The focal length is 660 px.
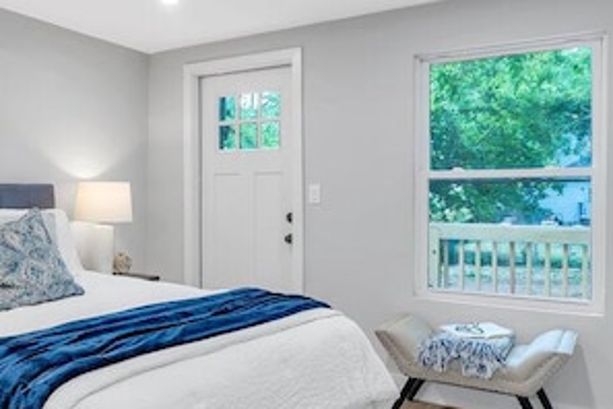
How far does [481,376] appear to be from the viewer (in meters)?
3.37

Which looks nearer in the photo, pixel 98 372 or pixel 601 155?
pixel 98 372

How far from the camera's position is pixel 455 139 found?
162 inches

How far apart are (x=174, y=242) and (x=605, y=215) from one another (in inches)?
110

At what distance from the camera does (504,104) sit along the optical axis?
4005 mm

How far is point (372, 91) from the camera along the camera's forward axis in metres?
4.17

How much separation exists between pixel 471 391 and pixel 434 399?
0.73 ft

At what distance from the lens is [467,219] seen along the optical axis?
161 inches

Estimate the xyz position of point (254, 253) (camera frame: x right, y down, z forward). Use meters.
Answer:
(-0.38, 0.34, 4.68)

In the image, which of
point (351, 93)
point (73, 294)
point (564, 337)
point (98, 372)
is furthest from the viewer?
point (351, 93)

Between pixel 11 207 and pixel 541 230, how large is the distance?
301cm

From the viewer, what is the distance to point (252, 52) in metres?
4.56

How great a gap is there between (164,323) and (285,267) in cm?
236

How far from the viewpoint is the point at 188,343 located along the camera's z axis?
2.05 metres

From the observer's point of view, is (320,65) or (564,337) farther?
(320,65)

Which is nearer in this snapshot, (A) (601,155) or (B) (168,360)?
(B) (168,360)

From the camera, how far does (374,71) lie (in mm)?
4171

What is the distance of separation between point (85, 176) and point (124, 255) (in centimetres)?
61

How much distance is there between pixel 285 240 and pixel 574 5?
2159 mm

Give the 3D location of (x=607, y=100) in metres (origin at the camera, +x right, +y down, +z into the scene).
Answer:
(1.49, -0.53, 3.65)

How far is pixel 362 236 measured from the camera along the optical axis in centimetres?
420

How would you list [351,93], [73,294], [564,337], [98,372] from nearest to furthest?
[98,372] → [73,294] → [564,337] → [351,93]

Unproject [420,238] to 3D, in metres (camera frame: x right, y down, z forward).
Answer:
(0.65, 0.20, 4.10)
